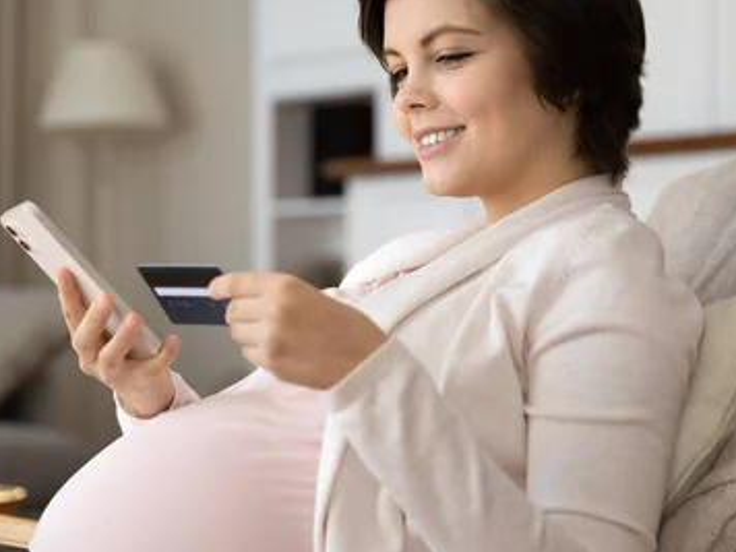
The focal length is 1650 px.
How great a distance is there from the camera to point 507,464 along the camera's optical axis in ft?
4.29

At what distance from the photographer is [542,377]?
1.29 meters

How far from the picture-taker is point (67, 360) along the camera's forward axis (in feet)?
18.0

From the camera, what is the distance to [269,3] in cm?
496

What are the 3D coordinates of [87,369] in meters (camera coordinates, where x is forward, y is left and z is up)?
(1.55, 0.26, -0.09)

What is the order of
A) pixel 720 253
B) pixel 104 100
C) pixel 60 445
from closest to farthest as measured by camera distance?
pixel 720 253 → pixel 60 445 → pixel 104 100

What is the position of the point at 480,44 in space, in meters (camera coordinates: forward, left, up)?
(1.42, -0.10, 0.20)

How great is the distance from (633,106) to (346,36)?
330 cm

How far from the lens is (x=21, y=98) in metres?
5.71

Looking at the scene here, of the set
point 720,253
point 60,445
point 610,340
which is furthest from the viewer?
point 60,445

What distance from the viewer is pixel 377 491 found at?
1277mm

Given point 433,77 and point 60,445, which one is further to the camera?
point 60,445

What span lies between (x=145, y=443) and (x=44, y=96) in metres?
4.44

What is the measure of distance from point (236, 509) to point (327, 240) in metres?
3.78

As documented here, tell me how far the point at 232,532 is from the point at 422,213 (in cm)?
289

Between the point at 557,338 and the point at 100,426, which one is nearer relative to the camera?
the point at 557,338

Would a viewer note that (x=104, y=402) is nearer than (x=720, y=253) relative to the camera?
No

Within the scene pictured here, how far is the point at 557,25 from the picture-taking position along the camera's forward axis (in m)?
1.39

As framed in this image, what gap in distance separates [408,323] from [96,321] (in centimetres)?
29

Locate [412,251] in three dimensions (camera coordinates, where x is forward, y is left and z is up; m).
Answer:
(1.56, -0.04, 0.02)

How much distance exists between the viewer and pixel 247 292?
46.5 inches

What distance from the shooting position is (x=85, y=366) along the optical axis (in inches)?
61.0

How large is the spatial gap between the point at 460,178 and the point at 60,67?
4.17 m
